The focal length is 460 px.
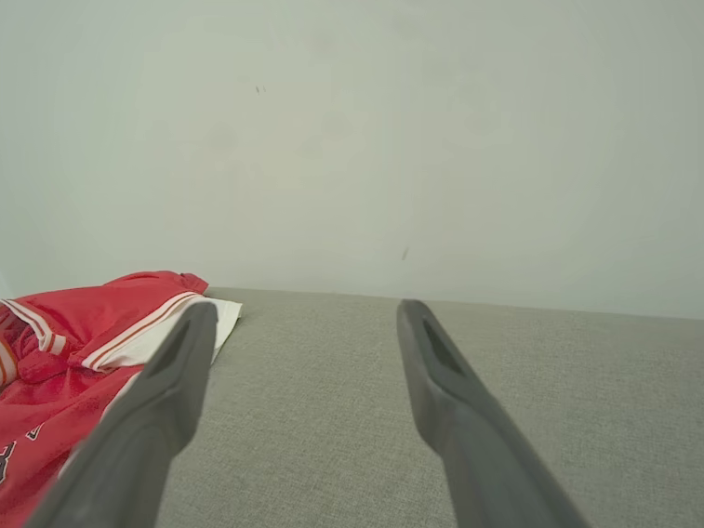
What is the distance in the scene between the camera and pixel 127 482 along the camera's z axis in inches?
2.48

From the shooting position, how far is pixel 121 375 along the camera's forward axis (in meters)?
0.367

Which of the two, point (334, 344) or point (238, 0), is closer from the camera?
point (334, 344)

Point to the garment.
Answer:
[53,392]

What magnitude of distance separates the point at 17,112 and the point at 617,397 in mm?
1039

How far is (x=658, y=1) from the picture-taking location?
43.0cm

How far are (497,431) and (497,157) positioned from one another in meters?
0.495

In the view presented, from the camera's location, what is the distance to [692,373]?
0.296 m

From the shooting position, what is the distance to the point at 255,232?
2.306ft

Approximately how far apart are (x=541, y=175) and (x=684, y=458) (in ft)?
1.128

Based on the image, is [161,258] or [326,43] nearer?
[326,43]

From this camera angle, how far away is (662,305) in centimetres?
50.3

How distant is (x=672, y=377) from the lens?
29.5 cm

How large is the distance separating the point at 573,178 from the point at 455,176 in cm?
12.4

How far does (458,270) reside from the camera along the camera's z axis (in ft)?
1.928

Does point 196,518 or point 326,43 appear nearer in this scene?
point 196,518

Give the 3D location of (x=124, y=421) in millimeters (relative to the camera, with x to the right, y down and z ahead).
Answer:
(-38, 26, 72)

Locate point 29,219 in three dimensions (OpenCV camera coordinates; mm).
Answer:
(-690, -96, 941)
